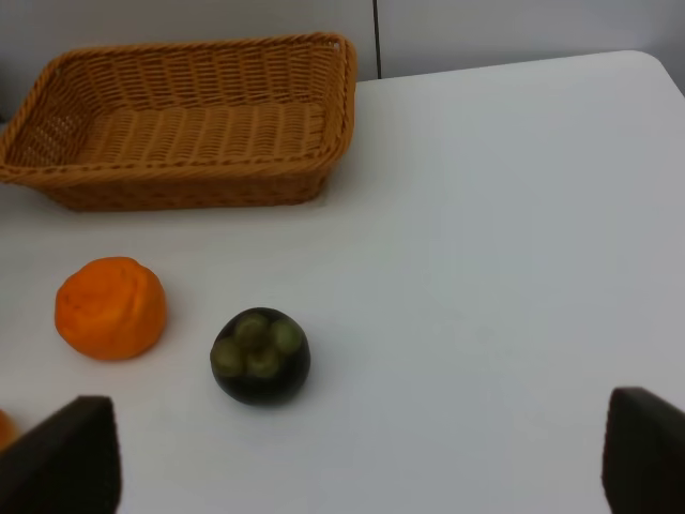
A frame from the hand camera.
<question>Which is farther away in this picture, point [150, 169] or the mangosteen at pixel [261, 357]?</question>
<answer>Point [150, 169].</answer>
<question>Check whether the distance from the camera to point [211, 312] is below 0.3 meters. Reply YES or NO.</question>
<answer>NO.</answer>
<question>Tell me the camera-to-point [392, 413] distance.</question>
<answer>0.405 meters.</answer>
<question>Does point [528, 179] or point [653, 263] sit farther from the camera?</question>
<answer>Point [528, 179].</answer>
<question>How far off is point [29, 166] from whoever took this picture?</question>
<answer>0.548 meters.</answer>
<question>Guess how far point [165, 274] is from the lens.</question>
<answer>0.497 meters.</answer>
